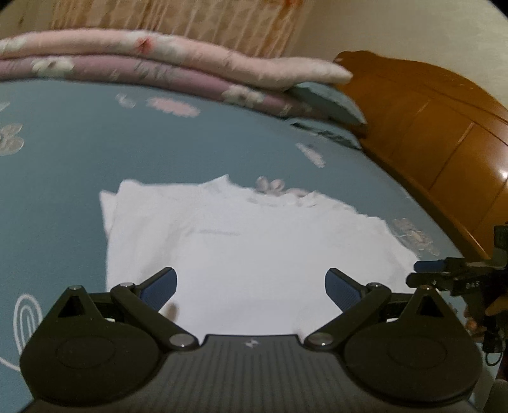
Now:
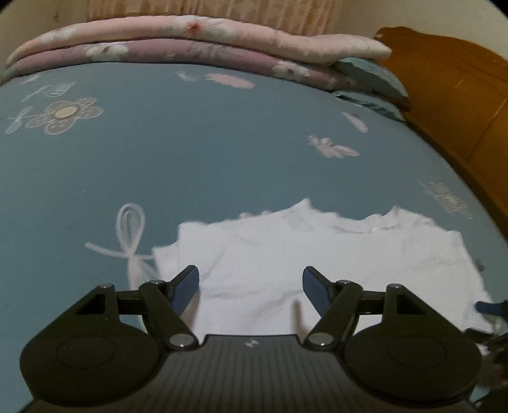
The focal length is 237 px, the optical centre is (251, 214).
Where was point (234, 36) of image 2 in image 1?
[185, 56]
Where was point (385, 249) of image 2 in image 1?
hidden
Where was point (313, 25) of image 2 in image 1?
[271, 47]
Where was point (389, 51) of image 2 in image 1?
[350, 76]
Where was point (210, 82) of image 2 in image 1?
[150, 108]
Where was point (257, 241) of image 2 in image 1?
hidden
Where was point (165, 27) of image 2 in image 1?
[114, 43]
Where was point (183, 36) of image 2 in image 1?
[131, 53]
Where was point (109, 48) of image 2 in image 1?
[55, 63]
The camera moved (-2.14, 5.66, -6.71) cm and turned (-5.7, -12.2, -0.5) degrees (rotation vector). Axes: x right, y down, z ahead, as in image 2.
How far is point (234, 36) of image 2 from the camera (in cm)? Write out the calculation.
Match in image 1: (185, 56)
Lens distortion: too large to triangulate
Estimated depth ≈ 71.0 cm
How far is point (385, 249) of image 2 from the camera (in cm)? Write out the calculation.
Match in image 1: hidden, so can't triangulate
Estimated depth ≈ 25.6 cm
